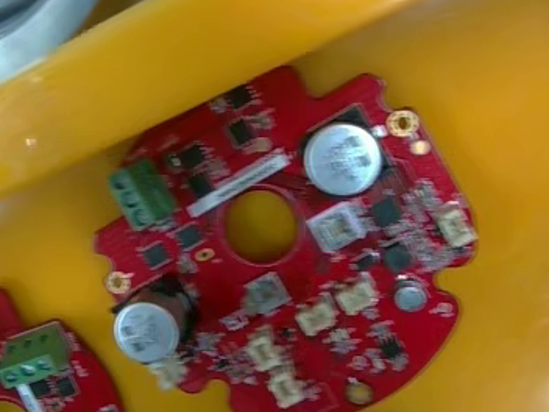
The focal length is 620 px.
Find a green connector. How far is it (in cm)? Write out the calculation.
Location: (42, 351)
Edge pixels: (22, 335), (40, 378)
Size in the image = sqrt((40 - 22)^2 + (378 - 335)^2) = 47 px
True size ≈ 1.3 cm
Depth = focal length * true size / size in the image = 620 * 1.3 / 47 = 17.1 cm
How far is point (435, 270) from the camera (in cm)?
14.7
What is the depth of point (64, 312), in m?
0.176
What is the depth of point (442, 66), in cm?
14.4
